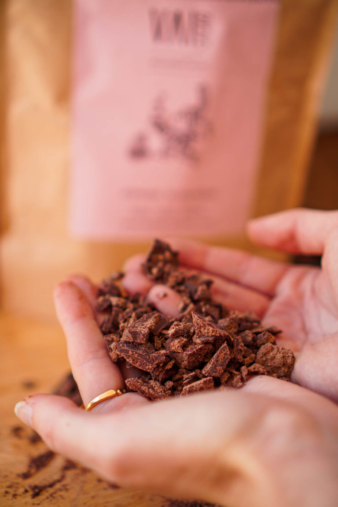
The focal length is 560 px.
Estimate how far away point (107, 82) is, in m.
0.326
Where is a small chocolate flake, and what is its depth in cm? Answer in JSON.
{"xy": [148, 388], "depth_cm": 21.7}
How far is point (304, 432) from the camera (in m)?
0.178
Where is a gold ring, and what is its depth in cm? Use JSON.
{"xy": [103, 398], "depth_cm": 21.1}
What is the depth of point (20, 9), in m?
0.307
